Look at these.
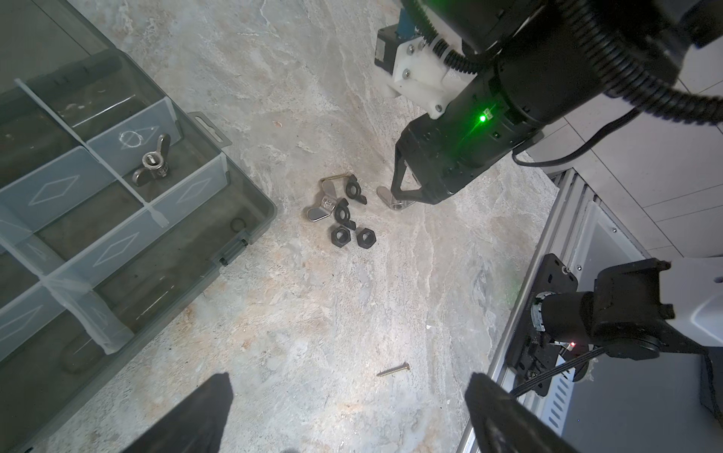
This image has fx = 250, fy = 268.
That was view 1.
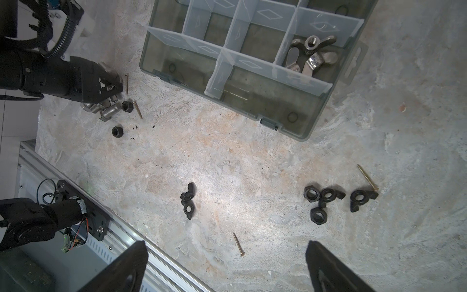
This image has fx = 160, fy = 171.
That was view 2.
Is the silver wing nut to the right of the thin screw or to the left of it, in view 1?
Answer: Left.
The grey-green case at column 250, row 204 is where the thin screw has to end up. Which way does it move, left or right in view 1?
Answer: Left.
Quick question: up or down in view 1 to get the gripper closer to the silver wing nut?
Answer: Up.
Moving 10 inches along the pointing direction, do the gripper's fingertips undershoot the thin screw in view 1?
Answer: No.
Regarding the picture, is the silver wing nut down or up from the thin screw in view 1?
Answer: Up.
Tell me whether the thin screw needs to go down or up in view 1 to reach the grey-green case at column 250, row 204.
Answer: Up.
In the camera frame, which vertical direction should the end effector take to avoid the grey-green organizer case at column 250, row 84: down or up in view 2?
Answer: Down.
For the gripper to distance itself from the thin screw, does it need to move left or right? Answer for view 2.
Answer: Left.
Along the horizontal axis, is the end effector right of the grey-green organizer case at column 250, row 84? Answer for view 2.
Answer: No.
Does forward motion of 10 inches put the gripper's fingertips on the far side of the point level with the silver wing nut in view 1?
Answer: Yes.
